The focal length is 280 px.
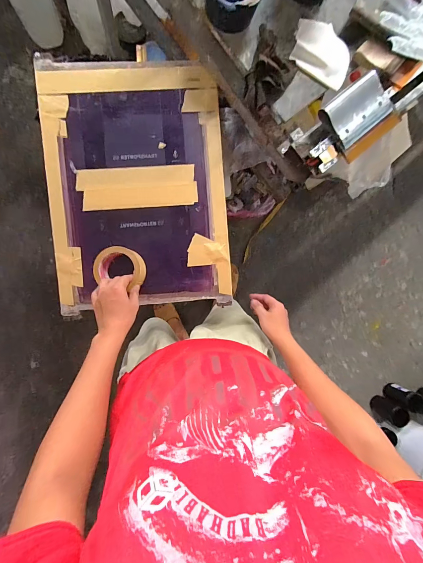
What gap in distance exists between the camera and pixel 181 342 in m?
0.463

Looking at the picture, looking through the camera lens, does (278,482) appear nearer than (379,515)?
No

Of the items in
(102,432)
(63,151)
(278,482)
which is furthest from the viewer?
(63,151)

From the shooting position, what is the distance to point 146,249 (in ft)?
2.157

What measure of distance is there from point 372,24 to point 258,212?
25.27 inches

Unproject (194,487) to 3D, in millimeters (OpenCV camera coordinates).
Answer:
(-13, 168, 226)

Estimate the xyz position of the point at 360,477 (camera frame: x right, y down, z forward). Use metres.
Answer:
(0.123, 0.162, 0.230)

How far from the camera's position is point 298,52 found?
53.9cm

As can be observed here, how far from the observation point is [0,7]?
3.730ft

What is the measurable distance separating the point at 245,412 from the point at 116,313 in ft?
0.997

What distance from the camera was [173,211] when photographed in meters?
0.652

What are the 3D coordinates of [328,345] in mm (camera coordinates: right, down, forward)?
(614, 335, 1468)

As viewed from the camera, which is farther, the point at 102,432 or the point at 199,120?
the point at 199,120

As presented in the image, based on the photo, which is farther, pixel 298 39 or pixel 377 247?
pixel 377 247

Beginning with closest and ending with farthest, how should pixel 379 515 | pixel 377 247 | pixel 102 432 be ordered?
pixel 379 515
pixel 102 432
pixel 377 247

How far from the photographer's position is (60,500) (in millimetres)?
332

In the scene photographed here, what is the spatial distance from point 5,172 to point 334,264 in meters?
1.608

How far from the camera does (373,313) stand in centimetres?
148.1

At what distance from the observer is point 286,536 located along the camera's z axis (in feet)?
0.645

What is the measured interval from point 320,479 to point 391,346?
1541 millimetres

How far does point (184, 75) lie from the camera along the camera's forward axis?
61.9cm

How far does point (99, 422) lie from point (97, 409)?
0.061 feet

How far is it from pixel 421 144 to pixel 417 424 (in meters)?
1.418
